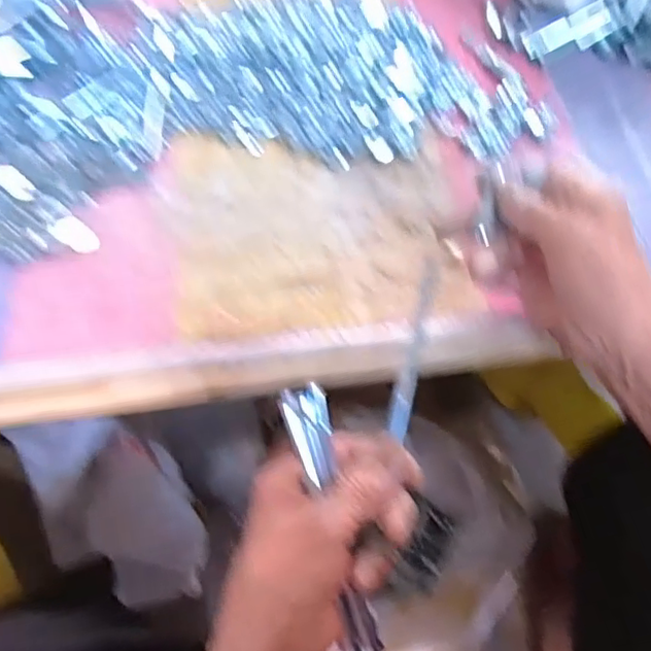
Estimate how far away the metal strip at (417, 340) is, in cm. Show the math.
Opposite edges: (430, 257), (394, 438)
Physical size ≈ 10.2 cm
Size in pixels = √((430 − 394)² + (438 − 257)²) = 185 px
Focal length ≈ 620 px
Distance from the camera = focal length × physical size / size in pixels = 620 × 10.2 / 185 = 34.2 cm
